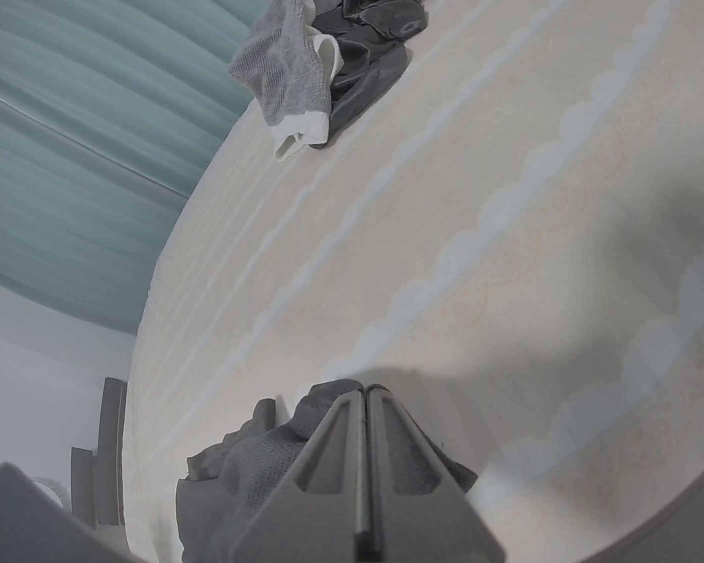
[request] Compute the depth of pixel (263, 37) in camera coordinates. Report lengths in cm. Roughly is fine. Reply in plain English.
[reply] The z-distance from the camera to pixel (263, 37) is 22cm.
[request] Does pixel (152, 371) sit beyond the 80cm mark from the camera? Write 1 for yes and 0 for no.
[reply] 0
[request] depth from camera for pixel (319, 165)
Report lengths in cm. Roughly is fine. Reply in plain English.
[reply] From the viewpoint of this photo, pixel (319, 165) is 22cm away.
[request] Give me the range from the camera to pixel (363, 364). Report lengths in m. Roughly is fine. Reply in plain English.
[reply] Pixel (363, 364) appears at a camera distance of 0.13m.
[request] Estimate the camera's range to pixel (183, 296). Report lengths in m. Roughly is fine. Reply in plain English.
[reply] Looking through the camera, pixel (183, 296) is about 0.46m away.
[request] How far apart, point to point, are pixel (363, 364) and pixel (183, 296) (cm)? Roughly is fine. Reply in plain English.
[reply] The distance from pixel (363, 364) to pixel (183, 296) is 47cm.
